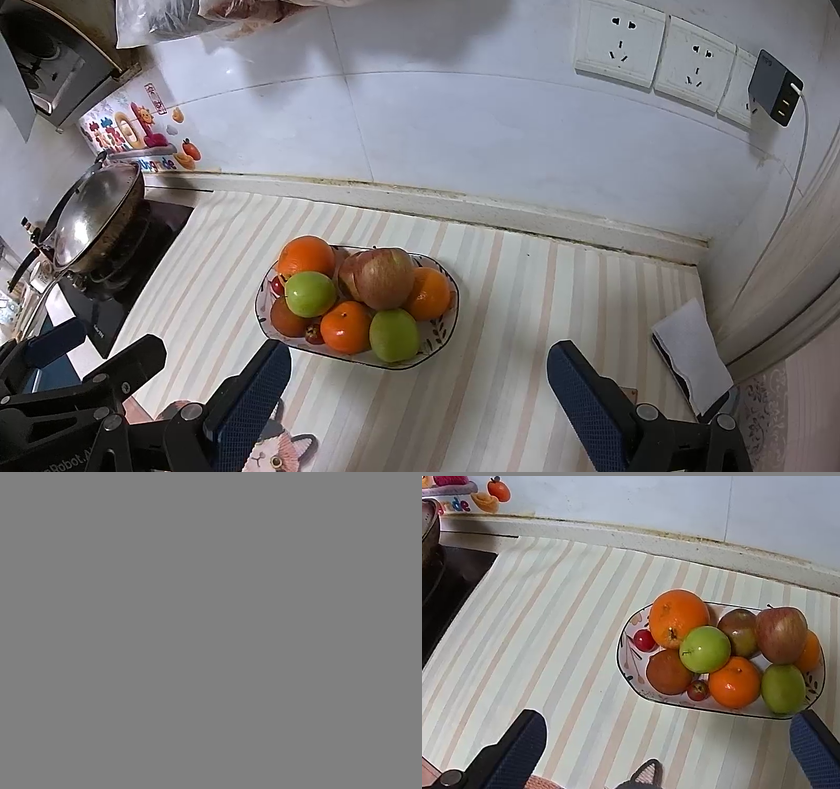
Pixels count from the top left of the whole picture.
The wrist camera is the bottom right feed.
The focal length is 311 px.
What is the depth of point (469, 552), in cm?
57.4
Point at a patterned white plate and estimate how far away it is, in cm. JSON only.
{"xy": [632, 680], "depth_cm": 37.5}
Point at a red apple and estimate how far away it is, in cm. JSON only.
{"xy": [782, 627], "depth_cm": 30.9}
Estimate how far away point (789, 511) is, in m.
0.395
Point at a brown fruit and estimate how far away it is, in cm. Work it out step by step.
Pixel: (667, 672)
Edges: (655, 654), (680, 694)
Apparent span = √((680 − 655)² + (694 − 654)²) = 47 px
Real span ≈ 5.4 cm
Distance = focal length × real span / apparent span = 311 × 5.4 / 47 = 35.7 cm
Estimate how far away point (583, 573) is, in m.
0.517
